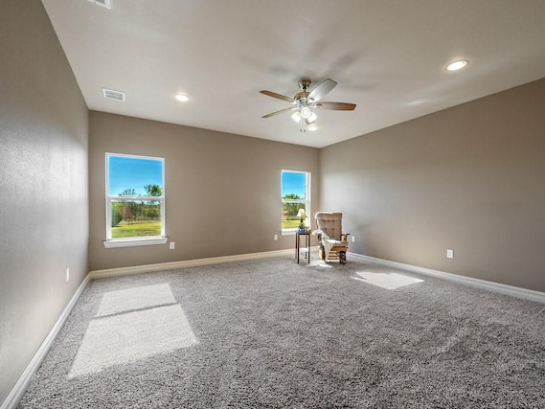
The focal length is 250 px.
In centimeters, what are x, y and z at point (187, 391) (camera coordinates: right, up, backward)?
(-52, -114, -155)

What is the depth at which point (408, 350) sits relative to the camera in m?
1.95

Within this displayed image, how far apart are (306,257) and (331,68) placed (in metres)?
3.84

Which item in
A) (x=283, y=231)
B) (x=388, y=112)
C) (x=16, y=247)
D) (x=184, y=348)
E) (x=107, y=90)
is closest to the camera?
(x=16, y=247)

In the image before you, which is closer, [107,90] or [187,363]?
[187,363]

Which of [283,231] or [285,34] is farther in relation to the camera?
[283,231]

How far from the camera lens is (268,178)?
18.4 ft

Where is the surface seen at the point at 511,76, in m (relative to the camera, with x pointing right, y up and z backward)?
(2.80, 1.50, -2.82)

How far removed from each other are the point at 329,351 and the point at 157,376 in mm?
1238

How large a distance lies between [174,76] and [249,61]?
3.12 feet

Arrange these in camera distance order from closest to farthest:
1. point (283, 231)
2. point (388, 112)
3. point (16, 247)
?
point (16, 247), point (388, 112), point (283, 231)

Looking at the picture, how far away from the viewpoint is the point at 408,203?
4.37 metres

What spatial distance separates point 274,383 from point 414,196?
3864 mm

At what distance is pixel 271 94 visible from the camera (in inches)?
104

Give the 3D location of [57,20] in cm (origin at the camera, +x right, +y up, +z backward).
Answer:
(-175, 151, -210)

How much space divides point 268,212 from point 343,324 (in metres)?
3.46

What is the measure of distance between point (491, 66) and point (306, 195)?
165 inches

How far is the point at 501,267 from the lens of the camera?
323cm

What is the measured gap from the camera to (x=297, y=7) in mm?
1899

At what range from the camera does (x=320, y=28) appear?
6.94 ft

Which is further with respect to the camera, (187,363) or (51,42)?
(51,42)

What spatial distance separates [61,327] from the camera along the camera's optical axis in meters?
2.38

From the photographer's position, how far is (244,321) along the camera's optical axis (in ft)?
8.15
